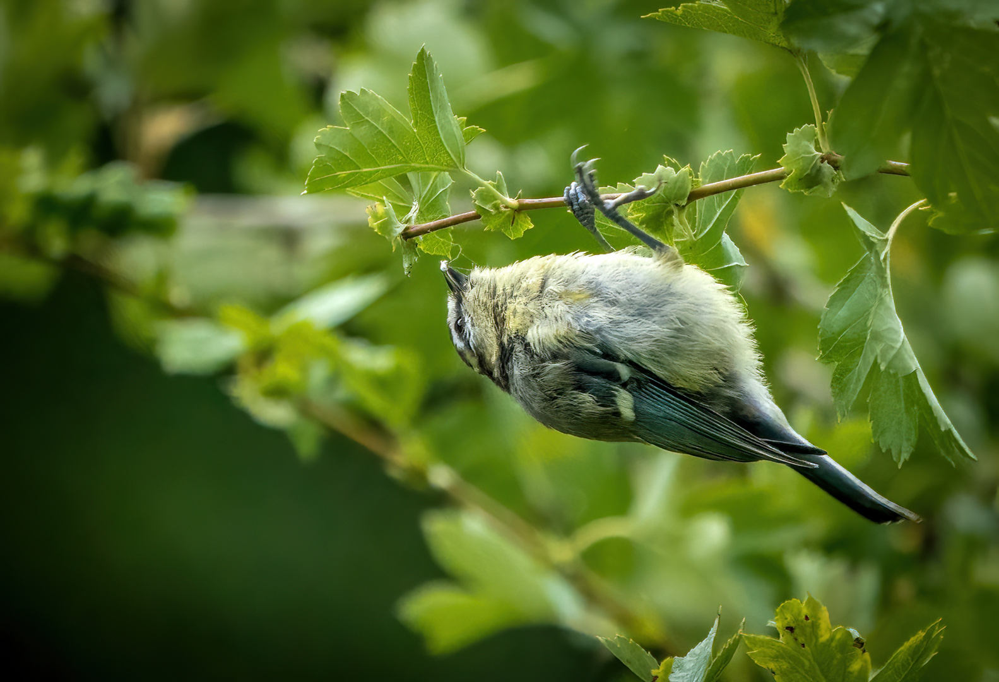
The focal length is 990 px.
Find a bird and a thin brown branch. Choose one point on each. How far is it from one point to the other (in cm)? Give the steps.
Bird: pixel (637, 355), depth ≈ 24.1 cm
Thin brown branch: pixel (691, 196), depth ≈ 19.2 cm
Gap across the image ≈ 3.2 cm
Depth gap = 24.1 − 19.2 = 4.9 cm
Total distance = √(gap across the image² + depth gap²) = √(3.2² + 4.9²) = 5.9 cm
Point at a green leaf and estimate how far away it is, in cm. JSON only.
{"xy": [879, 357], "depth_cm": 18.3}
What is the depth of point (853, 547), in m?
0.319
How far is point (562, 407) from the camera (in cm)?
24.7
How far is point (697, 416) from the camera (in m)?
0.228
